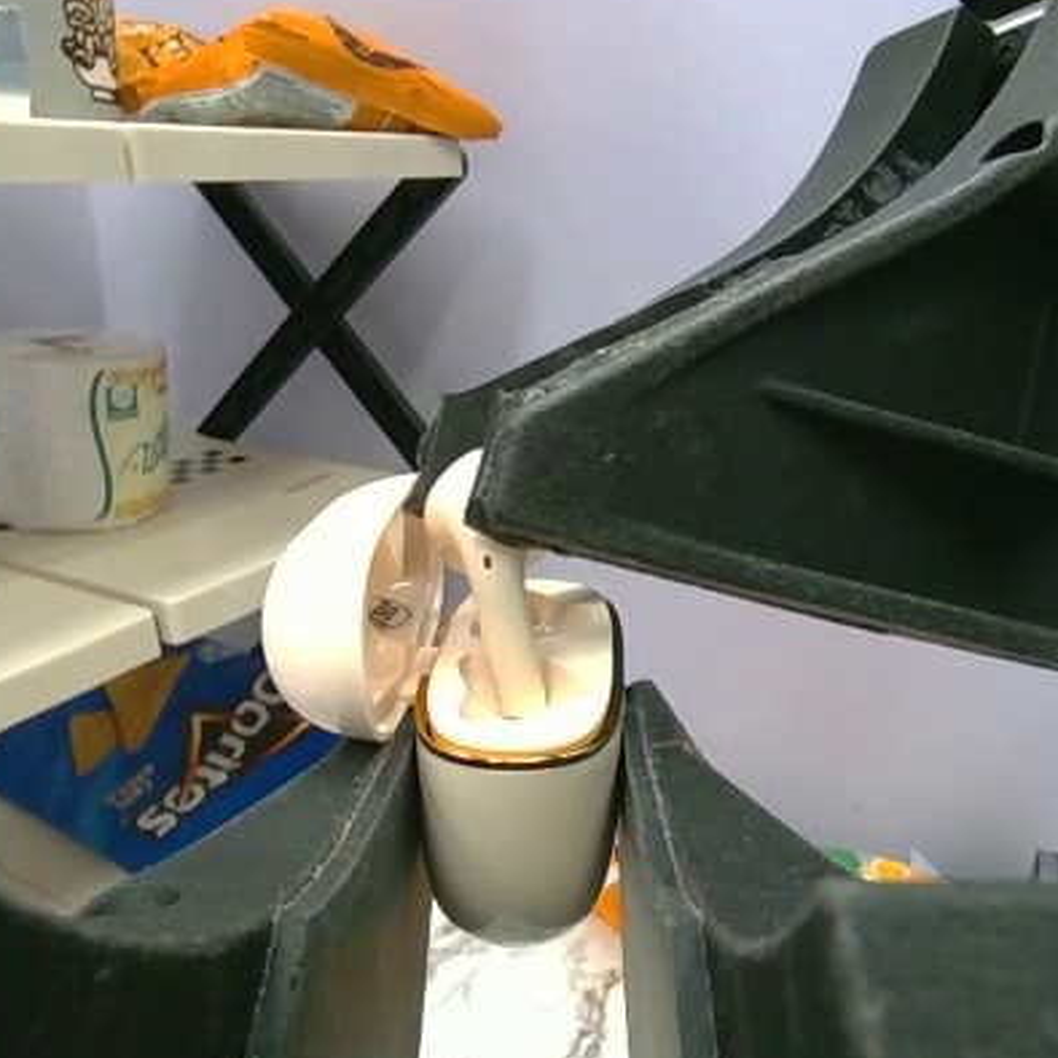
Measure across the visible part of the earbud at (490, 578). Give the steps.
Real size ≈ 2.9 cm
Edge pixels: (448, 471), (541, 708)
Size in pixels = √((541 − 448)² + (708 − 471)²) = 255 px
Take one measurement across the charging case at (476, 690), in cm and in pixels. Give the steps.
Real size ≈ 5.1 cm
Edge pixels: (337, 503), (606, 865)
Size in pixels = √((606 − 337)² + (865 − 503)²) = 451 px
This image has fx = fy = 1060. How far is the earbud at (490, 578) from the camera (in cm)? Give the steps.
Depth = focal length × real size / size in pixels = 1060 × 2.9 / 255 = 12.1 cm
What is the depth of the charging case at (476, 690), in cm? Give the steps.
Depth = focal length × real size / size in pixels = 1060 × 5.1 / 451 = 12.0 cm
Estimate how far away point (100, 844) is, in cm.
62.6
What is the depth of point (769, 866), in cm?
8.3
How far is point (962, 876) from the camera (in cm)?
73.2
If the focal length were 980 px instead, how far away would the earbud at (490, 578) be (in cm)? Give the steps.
Depth = focal length × real size / size in pixels = 980 × 2.9 / 255 = 11.1 cm
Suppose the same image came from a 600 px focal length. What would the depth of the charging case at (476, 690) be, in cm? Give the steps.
Depth = focal length × real size / size in pixels = 600 × 5.1 / 451 = 6.8 cm
